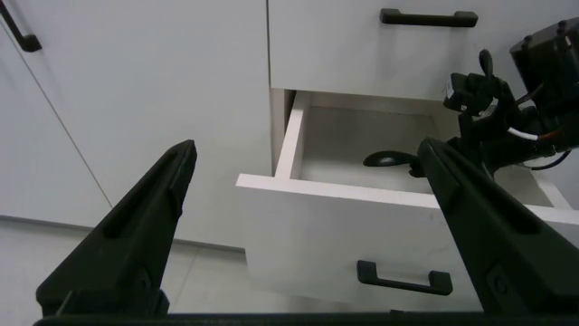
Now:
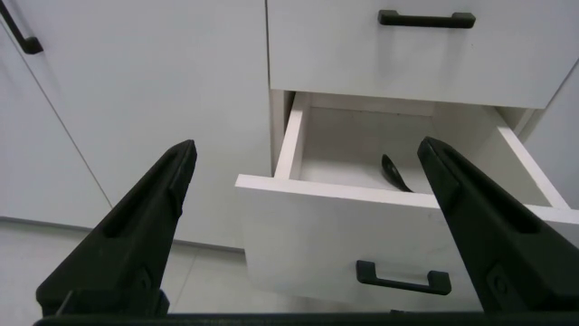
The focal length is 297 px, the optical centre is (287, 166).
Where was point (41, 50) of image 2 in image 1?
[39, 48]
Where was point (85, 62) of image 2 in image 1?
[84, 61]
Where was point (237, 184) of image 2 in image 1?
[238, 183]
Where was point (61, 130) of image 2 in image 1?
[60, 129]
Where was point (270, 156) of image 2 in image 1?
[271, 155]
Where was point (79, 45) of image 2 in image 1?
[78, 44]
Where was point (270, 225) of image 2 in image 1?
[271, 224]
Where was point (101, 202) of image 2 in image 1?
[100, 201]
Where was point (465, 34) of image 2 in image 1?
[467, 33]
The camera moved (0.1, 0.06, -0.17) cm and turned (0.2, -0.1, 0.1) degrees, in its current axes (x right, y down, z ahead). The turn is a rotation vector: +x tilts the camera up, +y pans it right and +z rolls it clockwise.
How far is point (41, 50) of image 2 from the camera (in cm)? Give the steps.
In image 1: (39, 48)
Lens distortion: small
Without the rotation = (39, 48) rotated by (-0.2, 0.1, -0.1) degrees = (40, 50)
Disparity in x = 40 - 41 = -1 px, too small to triangulate
Estimated depth ~ 43.0 cm
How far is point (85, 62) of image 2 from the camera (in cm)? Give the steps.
In image 1: (84, 61)
Lens distortion: small
Without the rotation = (84, 61) rotated by (-0.2, 0.1, -0.1) degrees = (85, 63)
Disparity in y = 63 - 62 = 1 px, too small to triangulate
Estimated depth ~ 43.5 cm
